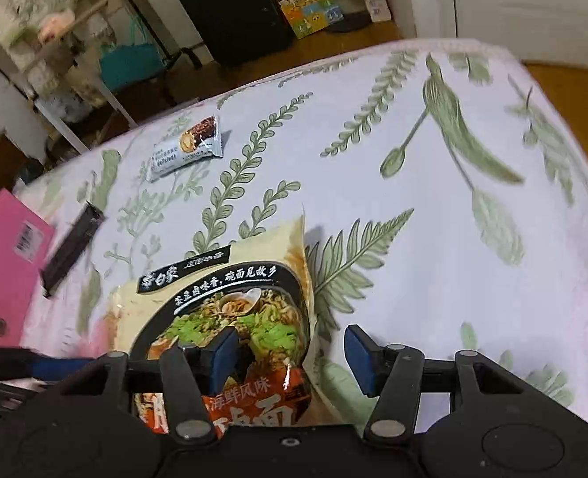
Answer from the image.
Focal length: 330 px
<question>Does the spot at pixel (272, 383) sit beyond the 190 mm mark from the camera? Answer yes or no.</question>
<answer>no</answer>
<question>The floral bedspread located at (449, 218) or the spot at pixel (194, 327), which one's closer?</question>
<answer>the spot at pixel (194, 327)</answer>
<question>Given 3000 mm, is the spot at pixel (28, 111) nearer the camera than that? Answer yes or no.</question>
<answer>yes</answer>
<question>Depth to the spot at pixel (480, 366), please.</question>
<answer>77 mm</answer>
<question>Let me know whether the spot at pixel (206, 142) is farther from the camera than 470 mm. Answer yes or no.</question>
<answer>no</answer>
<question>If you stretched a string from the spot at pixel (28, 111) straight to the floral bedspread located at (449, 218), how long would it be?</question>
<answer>2218 mm</answer>
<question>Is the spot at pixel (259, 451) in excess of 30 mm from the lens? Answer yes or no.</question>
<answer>yes</answer>
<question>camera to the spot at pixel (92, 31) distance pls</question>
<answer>1224 mm</answer>
